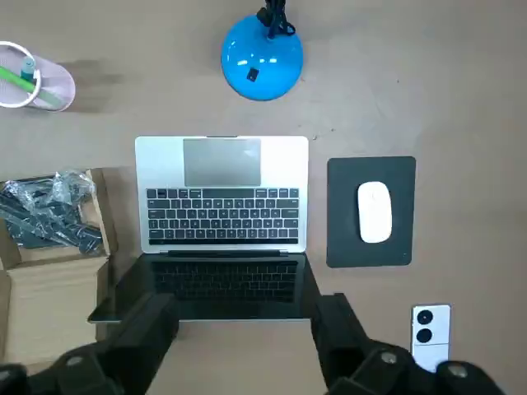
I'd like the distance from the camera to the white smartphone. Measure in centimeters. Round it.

Roughly 63 centimeters

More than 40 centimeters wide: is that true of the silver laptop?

No

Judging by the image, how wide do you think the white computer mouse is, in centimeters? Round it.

Roughly 6 centimeters

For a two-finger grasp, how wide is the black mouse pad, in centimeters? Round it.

Roughly 16 centimeters

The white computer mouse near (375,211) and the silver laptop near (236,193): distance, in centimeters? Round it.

Roughly 25 centimeters

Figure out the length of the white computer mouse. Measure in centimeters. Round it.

Roughly 11 centimeters

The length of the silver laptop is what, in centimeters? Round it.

Roughly 30 centimeters

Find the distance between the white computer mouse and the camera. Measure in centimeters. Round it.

Roughly 57 centimeters

